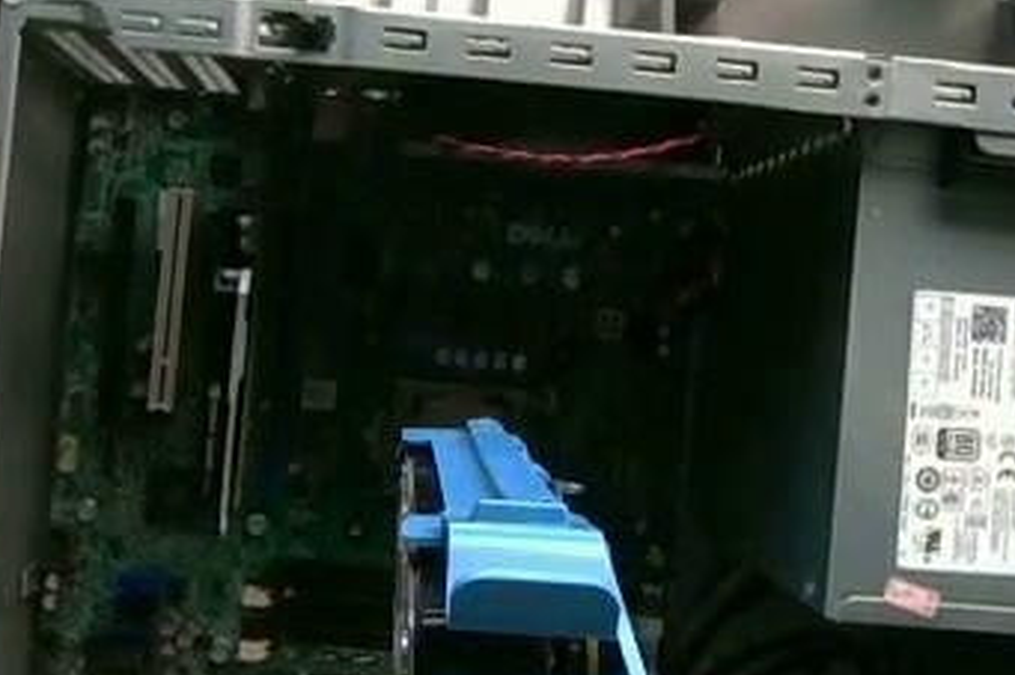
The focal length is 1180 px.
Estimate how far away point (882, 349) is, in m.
0.33
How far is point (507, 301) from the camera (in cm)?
46.1
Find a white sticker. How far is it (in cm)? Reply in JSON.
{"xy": [983, 355], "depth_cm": 32.6}
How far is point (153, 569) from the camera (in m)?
0.46
